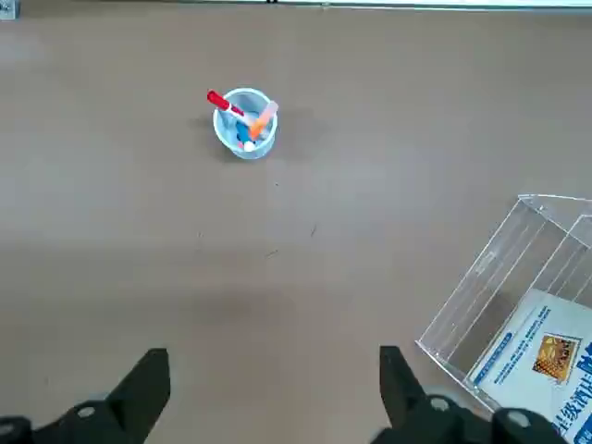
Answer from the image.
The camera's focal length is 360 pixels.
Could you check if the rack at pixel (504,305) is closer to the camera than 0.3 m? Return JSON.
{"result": false}
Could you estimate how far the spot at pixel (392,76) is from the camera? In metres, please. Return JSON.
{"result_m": 0.610}
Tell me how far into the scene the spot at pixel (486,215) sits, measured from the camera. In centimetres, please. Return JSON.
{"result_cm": 61.9}
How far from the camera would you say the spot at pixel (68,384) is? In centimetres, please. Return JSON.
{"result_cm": 61.1}
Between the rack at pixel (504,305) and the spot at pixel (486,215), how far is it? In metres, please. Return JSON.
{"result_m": 0.163}
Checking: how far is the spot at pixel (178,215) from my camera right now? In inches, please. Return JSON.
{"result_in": 23.9}
